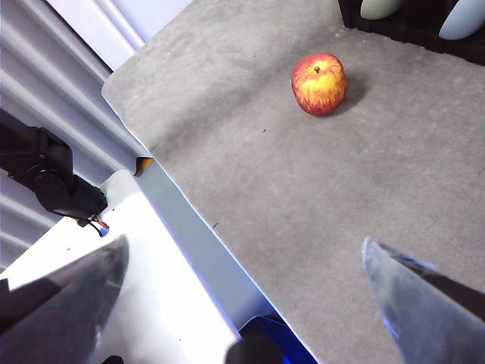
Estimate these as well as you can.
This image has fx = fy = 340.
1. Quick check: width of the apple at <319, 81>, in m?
Approximately 0.069 metres
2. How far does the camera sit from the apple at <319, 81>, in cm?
Approximately 42.2 centimetres
